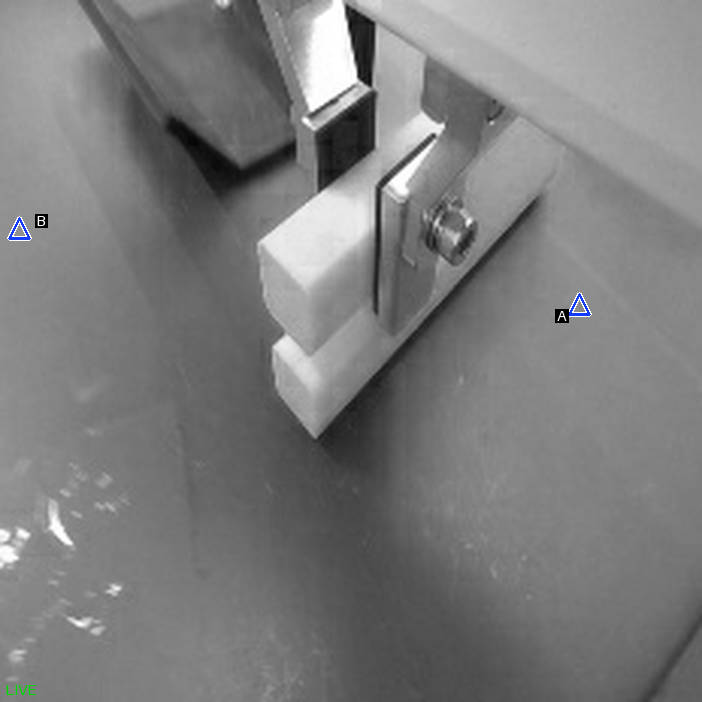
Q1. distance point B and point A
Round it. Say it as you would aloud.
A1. Twenty-four centimetres.

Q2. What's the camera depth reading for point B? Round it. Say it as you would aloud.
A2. Twenty centimetres.

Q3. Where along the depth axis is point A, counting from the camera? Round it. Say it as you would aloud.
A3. Nineteen centimetres.

